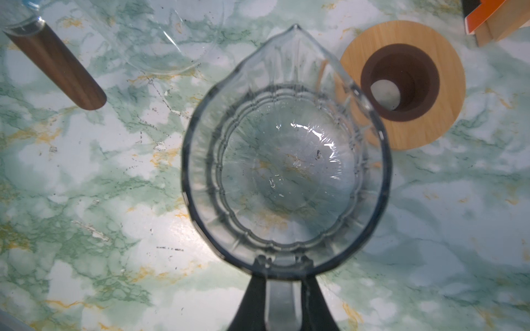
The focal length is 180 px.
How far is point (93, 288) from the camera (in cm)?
18.1
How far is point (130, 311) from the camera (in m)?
0.176
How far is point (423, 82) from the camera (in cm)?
15.0
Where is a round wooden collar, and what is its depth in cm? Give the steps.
Location: (400, 52)
Opposite edges: (379, 24), (443, 133)
Apparent span = sqrt((443 - 379)^2 + (133 - 24)^2) = 126 px
Physical span ≈ 9.7 cm
Depth = focal length * physical span / apparent span = 180 * 9.7 / 126 = 13.9 cm
